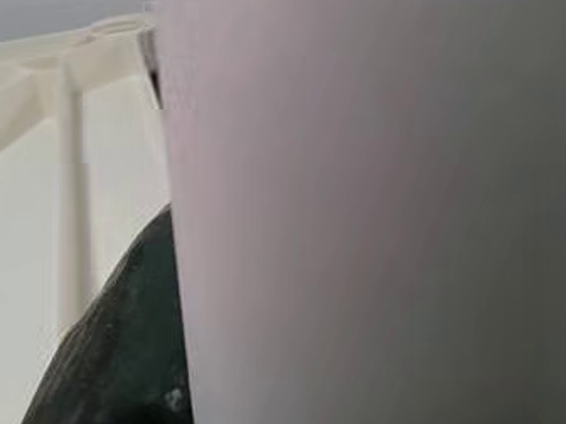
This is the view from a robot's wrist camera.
[request] Depth of the surface at (142, 344) from the viewer in cm?
[reply] 6.4 cm.
[request] How much greater is the camera distance to the surface at (39, 113) than to the surface at (477, 44) in cm?
[reply] 36.5 cm.
[request] Which would the camera see as farther away: the surface at (176, 355) or the surface at (59, 76)?
[reply] The surface at (59, 76).
